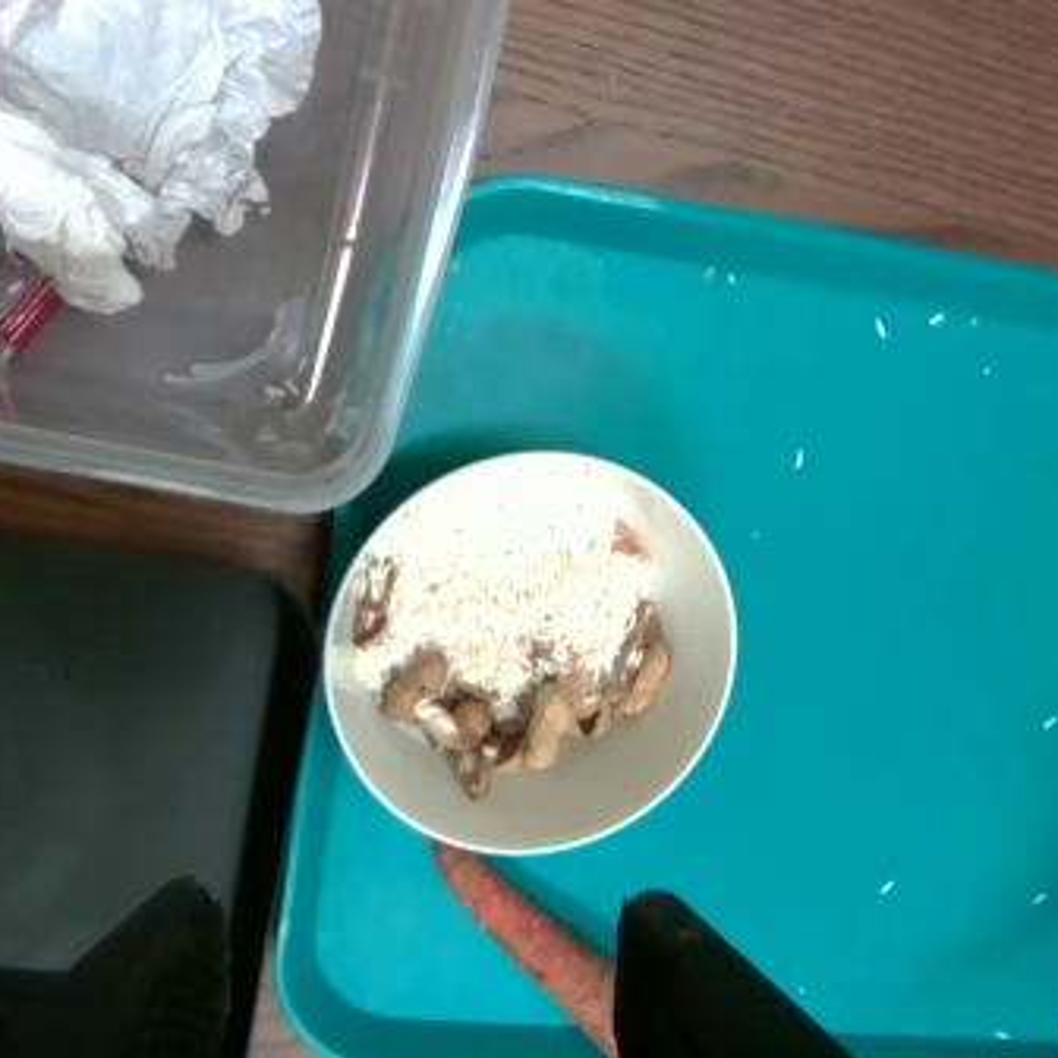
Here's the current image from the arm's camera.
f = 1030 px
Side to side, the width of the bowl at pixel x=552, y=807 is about 12 centimetres.
